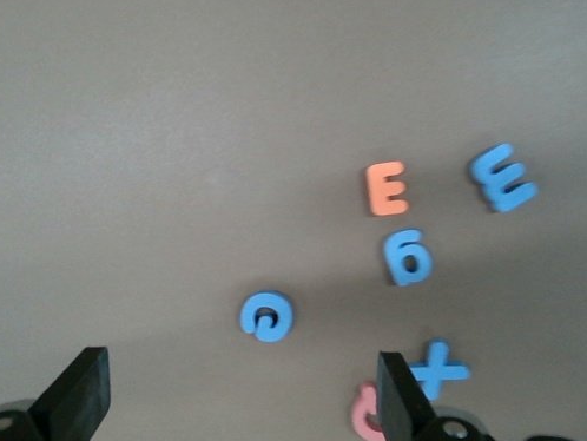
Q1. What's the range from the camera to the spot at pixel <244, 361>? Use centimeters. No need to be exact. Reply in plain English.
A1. The depth of the spot at pixel <244, 361> is 30 cm.

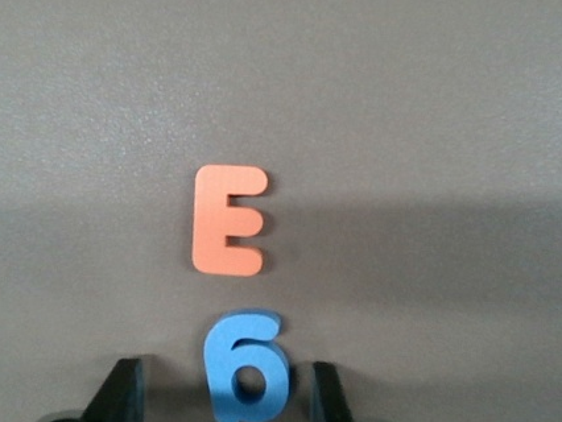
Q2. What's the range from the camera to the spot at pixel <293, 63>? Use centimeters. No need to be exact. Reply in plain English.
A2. The depth of the spot at pixel <293, 63> is 15 cm.

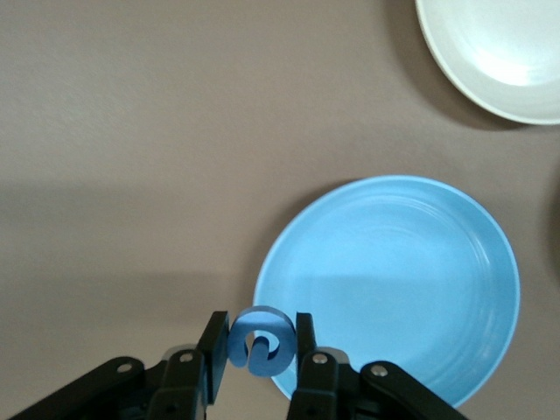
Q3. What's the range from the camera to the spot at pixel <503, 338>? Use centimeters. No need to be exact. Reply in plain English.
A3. The depth of the spot at pixel <503, 338> is 26 cm.

